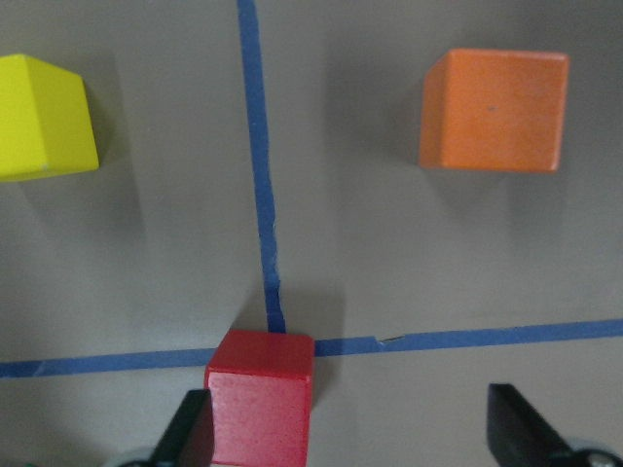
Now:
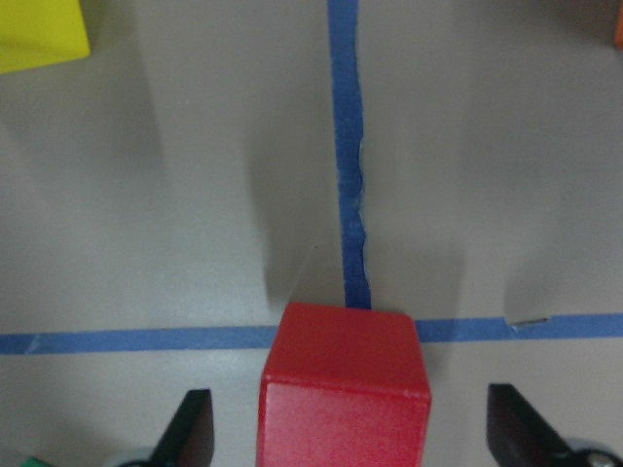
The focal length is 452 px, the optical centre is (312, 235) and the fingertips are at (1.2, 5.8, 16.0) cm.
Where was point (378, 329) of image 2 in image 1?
[288, 344]
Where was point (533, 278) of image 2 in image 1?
[391, 308]
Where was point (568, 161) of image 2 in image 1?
[403, 232]
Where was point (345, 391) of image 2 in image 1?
[260, 378]
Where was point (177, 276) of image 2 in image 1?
[151, 314]
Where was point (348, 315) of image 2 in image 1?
[269, 336]
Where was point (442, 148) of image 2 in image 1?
[325, 225]
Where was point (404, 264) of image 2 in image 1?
[306, 301]
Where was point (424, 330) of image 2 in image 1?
[322, 347]
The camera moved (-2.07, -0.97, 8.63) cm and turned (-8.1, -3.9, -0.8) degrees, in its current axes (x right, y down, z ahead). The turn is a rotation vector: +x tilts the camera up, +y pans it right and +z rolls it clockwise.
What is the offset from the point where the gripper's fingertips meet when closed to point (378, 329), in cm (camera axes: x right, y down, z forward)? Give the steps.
Same point in image 1: (288, 344)
Lens distortion: small
Corrected for the turn = (288, 344) rotated by (8.1, 3.9, 0.8) degrees = (318, 278)
Parallax in x = 318 − 378 = -60 px
Pixels from centre = 318 − 312 = 6 px
Depth = (focal length × move right − pixels from centre × move ahead) ÷ parallax = (452 × (-2.07) − 6 × 8.63) ÷ (-60) = (-935.64 − 51.78) ÷ (-60) = -987.42 ÷ (-60) = 16.5 cm
Right of the camera = (x − centre x) × depth ÷ focal length = (378 − 312) × 16.5 ÷ 452 = 2.4 cm
Down from the camera = (y − centre y) × depth ÷ focal length = (329 − 235) × 16.5 ÷ 452 = 3.4 cm
Offset = (right, down, depth) − fingertips = (2.4, 3.4, 16.5) − (1.2, 5.8, 16.0) = (1.2, -2.4, 0.5) cm
Is that point where the fingertips would close? no
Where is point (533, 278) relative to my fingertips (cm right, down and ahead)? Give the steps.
Same point in image 1: (391, 308)
Lens distortion: small
Corrected for the turn = (391, 308) rotated by (8.1, 3.9, 0.8) degrees = (421, 245)
Parallax in x = 421 − 533 = -112 px
Pixels from centre = 421 − 312 = 109 px
Depth = (focal length × move right − pixels from centre × move ahead) ÷ parallax = (452 × (-2.07) − 109 × 8.63) ÷ (-112) = (-935.64 − 940.67) ÷ (-112) = -1876.31 ÷ (-112) = 16.8 cm
Right of the camera = (x − centre x) × depth ÷ focal length = (533 − 312) × 16.8 ÷ 452 = 8.2 cm
Down from the camera = (y − centre y) × depth ÷ focal length = (278 − 235) × 16.8 ÷ 452 = 1.6 cm
Offset = (right, down, depth) − fingertips = (8.2, 1.6, 16.8) − (1.2, 5.8, 16.0) = (7.0, -4.2, 0.8) cm
Is that point where the fingertips would close? no
